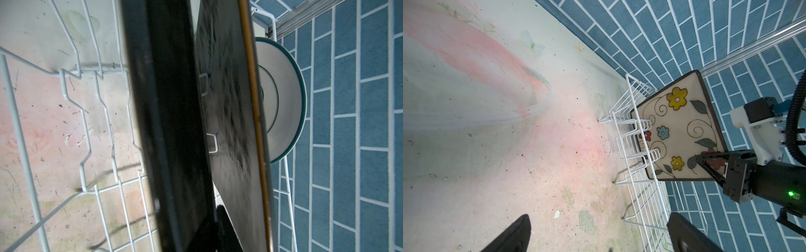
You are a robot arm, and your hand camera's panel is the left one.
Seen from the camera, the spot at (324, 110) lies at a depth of 33.9 centimetres.
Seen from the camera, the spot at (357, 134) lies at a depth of 28.8 centimetres.
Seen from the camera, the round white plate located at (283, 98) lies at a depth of 18.2 centimetres.
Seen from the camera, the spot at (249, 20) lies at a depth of 6.2 centimetres.
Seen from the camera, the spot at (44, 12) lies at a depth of 17.9 centimetres.
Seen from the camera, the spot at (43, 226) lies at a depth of 17.6 centimetres.
